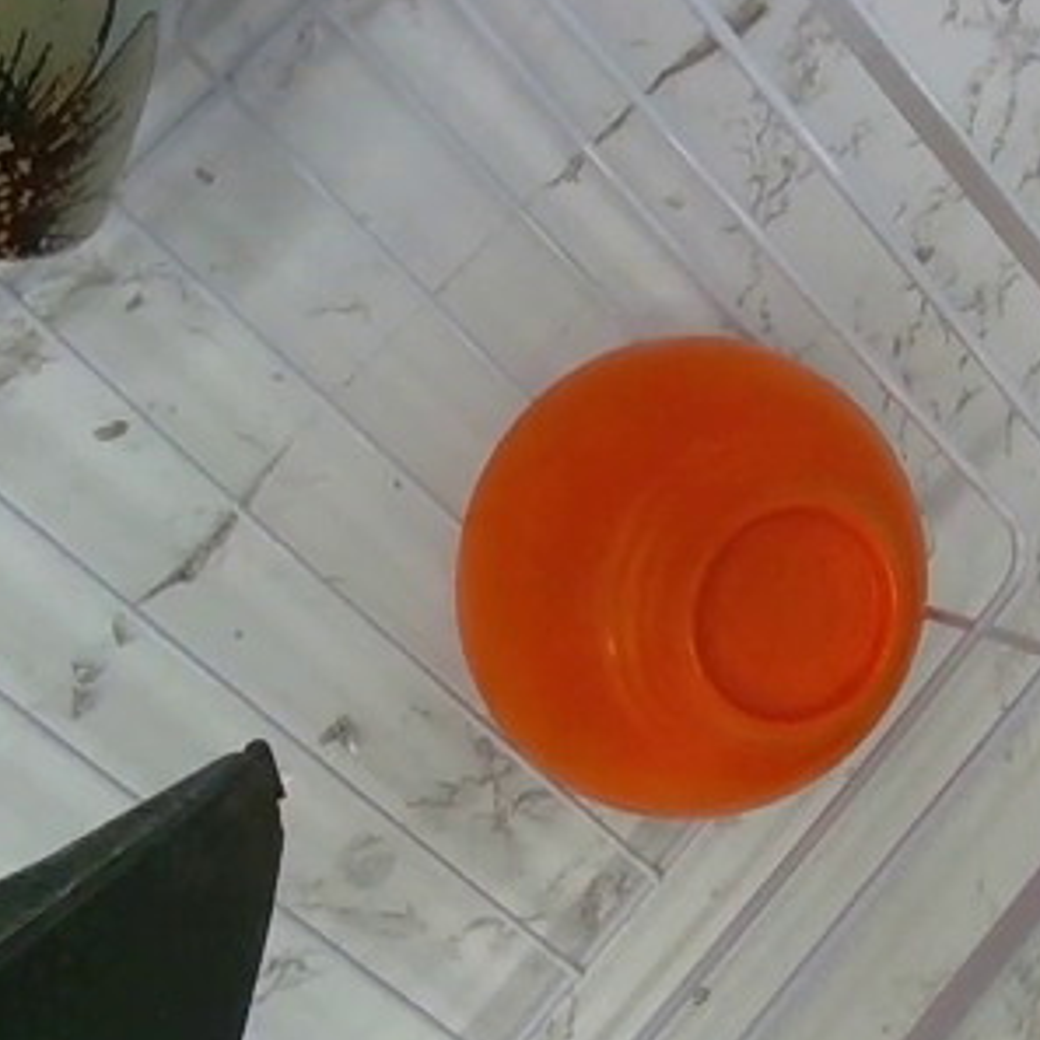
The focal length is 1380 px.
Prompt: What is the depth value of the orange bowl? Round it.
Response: 0.26 m

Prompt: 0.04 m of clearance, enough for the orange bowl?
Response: No

